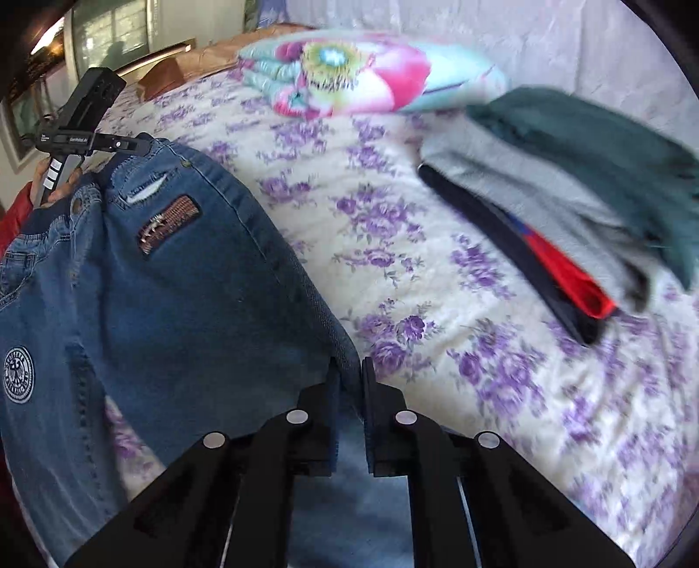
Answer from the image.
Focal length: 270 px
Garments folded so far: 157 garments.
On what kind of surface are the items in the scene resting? The items are resting on what appears to be a bed covered with a white sheet patterned with purple flowers.
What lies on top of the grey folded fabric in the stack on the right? A dark green folded cloth
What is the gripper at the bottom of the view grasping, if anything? The gripper is grasping a blue denim garment.
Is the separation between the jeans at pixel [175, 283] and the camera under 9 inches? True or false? true
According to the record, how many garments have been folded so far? 157 garments
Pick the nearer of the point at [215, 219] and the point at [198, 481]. point at [198, 481]
